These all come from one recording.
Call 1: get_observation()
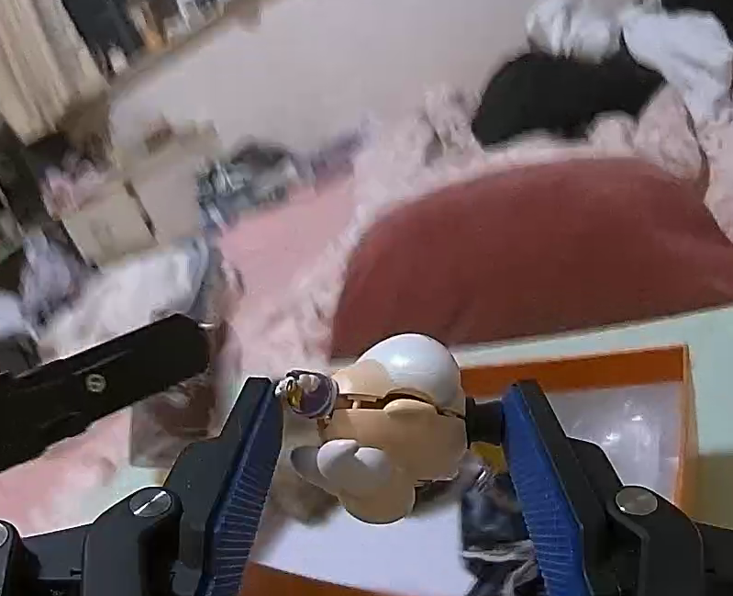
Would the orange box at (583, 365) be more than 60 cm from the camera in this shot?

No

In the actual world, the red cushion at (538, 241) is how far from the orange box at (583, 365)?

17.3 cm

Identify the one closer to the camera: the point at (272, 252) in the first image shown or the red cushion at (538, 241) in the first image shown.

The red cushion at (538, 241) in the first image shown

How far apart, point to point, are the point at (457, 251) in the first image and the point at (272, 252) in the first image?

88.0 cm

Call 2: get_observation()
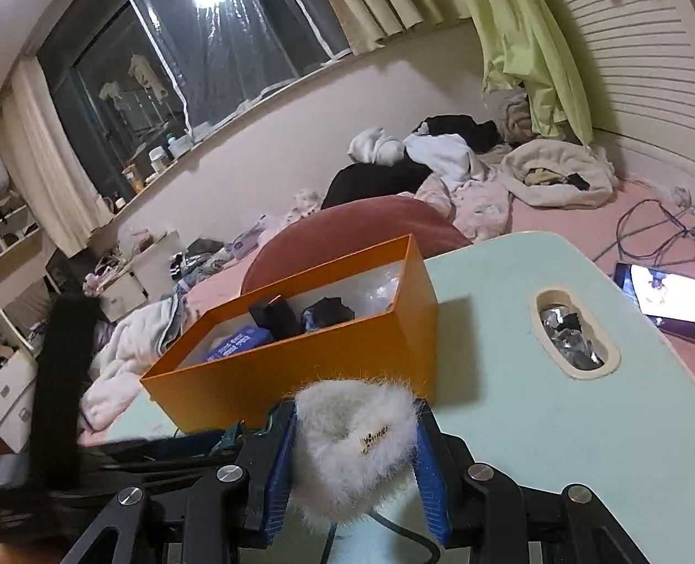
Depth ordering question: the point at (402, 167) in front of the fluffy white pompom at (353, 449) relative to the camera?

No

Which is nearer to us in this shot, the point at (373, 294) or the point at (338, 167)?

The point at (373, 294)

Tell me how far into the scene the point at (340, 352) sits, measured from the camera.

18.4 cm

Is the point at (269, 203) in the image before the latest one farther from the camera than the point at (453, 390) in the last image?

Yes

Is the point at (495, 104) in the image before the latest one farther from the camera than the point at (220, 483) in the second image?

Yes

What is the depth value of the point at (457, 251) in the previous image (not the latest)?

42.6 cm

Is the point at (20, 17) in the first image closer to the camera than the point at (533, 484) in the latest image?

No

